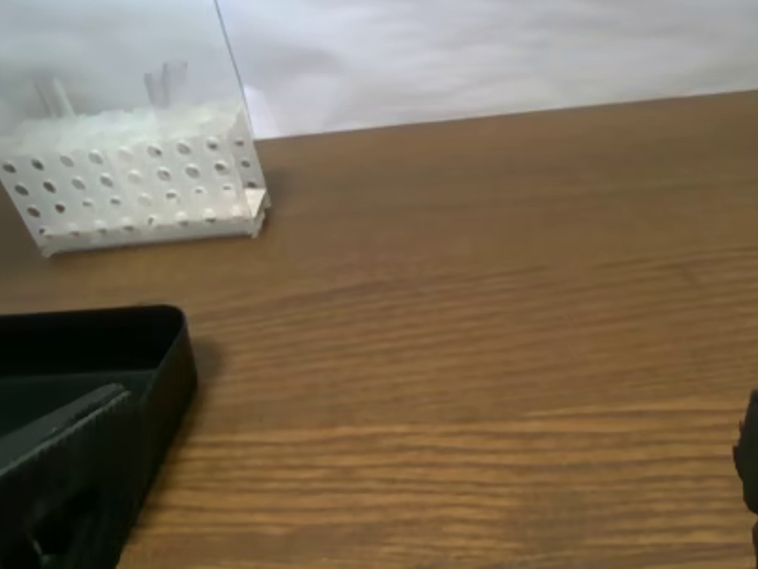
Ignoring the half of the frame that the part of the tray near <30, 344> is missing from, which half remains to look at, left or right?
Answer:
left
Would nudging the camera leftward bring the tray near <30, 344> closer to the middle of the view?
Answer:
yes
